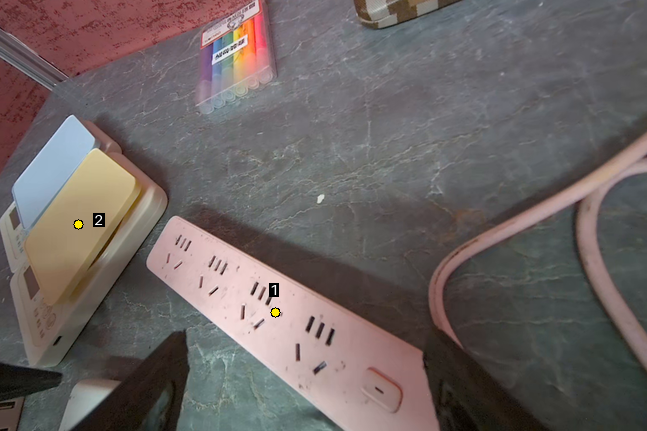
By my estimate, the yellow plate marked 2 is 280 millimeters from the camera.
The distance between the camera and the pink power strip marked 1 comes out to 164 millimeters.
